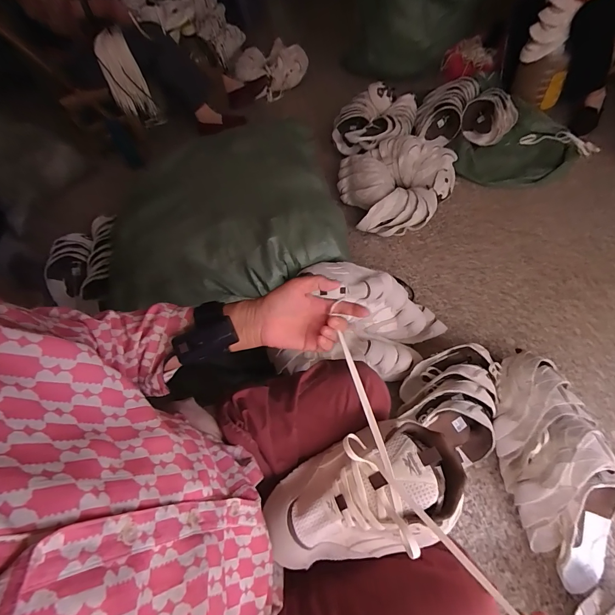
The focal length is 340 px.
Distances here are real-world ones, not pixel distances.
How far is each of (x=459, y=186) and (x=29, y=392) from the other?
4.527 ft

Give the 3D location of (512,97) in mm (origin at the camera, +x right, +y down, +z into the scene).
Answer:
(811, -828, 1344)

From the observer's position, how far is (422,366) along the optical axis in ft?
2.731

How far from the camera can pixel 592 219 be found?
1129 mm

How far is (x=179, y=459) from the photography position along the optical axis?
0.286 metres

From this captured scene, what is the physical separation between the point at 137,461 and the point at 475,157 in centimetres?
149.7

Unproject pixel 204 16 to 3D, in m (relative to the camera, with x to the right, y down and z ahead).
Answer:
(-0.448, -1.268, 1.494)

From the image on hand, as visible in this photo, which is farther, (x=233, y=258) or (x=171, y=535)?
(x=233, y=258)

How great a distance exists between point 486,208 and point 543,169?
0.915 feet

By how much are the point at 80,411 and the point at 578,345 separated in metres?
1.119

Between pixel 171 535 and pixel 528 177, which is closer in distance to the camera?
pixel 171 535

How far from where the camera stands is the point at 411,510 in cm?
35.4

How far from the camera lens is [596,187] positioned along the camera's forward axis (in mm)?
1210

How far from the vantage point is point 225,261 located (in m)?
0.827

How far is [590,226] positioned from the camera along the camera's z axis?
1.114m

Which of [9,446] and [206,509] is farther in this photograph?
[206,509]

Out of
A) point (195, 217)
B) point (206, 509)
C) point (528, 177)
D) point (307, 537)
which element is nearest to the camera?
point (206, 509)

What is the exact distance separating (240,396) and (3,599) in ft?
1.052

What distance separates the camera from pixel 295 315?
41.2 cm

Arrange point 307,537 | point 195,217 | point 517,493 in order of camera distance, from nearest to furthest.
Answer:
point 307,537
point 517,493
point 195,217

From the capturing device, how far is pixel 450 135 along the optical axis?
136.3 cm

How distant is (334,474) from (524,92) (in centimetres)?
161.6

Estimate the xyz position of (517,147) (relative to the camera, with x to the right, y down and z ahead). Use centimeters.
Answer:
(83.0, -63.2, 134.0)
